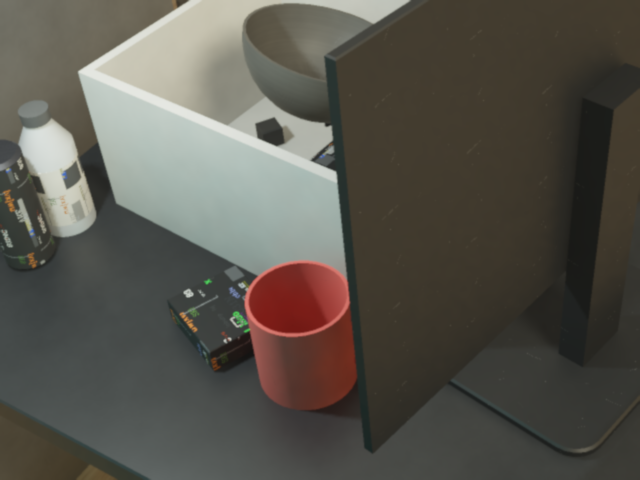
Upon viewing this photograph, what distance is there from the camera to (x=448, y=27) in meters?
0.568

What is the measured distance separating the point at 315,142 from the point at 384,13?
0.165 metres

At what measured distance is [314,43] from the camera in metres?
1.082

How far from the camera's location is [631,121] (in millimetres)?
740

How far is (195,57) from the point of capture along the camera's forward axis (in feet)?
3.708

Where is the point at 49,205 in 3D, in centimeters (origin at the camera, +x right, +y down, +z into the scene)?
(-28.1, -3.6, 107.0)

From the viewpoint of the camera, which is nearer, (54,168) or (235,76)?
(54,168)

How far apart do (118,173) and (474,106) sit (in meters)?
0.558

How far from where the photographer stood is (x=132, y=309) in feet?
3.305

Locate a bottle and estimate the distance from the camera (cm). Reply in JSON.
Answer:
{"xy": [55, 171], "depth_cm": 104.3}

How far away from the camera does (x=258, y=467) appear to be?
855 mm

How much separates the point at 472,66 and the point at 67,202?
0.588 m

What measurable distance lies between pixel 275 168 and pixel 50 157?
0.878 feet

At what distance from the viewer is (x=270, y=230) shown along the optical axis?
962 millimetres

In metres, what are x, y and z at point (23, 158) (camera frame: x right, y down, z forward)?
(-0.288, -0.079, 1.000)

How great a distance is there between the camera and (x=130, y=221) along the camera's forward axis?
110.7 cm

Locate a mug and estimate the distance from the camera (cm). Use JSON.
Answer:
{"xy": [307, 356], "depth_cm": 84.9}

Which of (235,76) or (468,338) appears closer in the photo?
(468,338)
